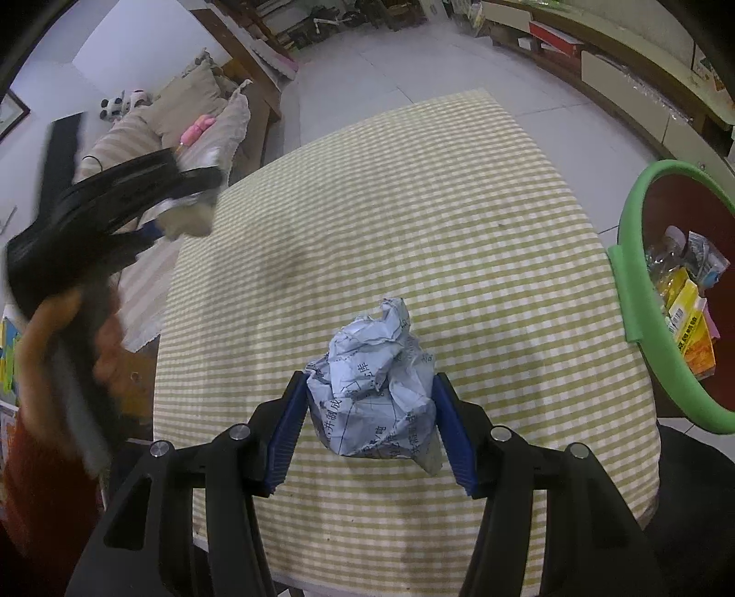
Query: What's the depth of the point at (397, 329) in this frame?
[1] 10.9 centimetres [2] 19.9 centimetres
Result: 1
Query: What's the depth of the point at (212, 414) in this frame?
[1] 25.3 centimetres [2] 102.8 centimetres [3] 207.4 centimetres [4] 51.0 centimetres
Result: 1
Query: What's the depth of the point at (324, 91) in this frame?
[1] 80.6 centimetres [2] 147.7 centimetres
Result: 2
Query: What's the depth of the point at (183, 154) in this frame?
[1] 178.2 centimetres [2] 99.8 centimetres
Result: 2
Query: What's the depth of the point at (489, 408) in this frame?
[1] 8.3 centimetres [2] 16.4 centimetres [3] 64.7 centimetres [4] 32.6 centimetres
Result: 2
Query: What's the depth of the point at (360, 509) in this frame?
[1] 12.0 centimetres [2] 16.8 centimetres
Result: 2
